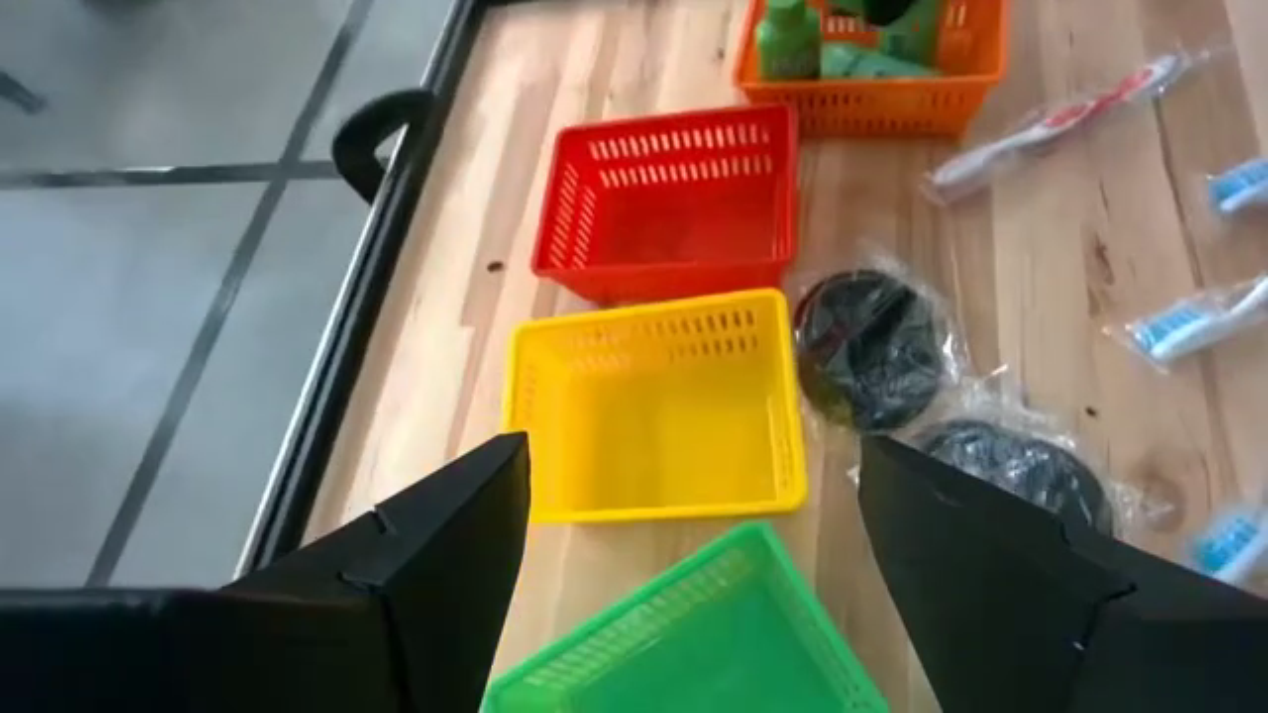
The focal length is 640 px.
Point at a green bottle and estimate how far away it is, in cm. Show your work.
Location: (789, 40)
Edges: (757, 40), (821, 40)
Size in pixels = 821 − 757 = 64 px
True size ≈ 3.8 cm
Depth = focal length × true size / size in pixels = 640 × 3.8 / 64 = 38.0 cm
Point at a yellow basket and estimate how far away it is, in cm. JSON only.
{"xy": [648, 403], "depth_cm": 38.1}
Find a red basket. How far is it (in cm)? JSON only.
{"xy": [670, 189], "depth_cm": 43.8}
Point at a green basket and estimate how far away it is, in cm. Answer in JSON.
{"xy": [720, 640], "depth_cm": 31.9}
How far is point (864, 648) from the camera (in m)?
0.303
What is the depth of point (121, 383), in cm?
176.1
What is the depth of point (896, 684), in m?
0.294
